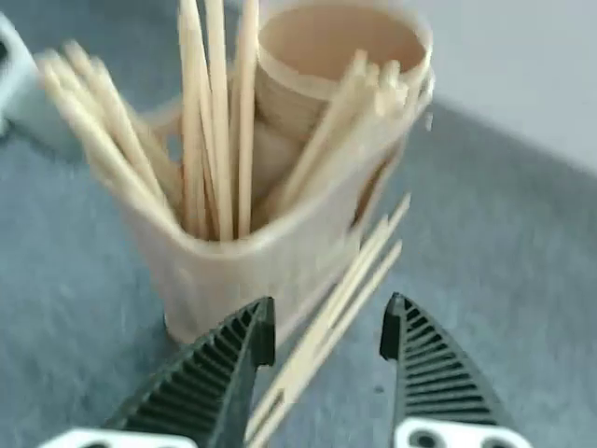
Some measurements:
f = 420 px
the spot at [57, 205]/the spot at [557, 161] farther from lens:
spot at [557, 161]
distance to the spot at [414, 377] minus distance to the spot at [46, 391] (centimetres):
-14.8
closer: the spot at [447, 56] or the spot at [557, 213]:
spot at [557, 213]
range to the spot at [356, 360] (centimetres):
27.0
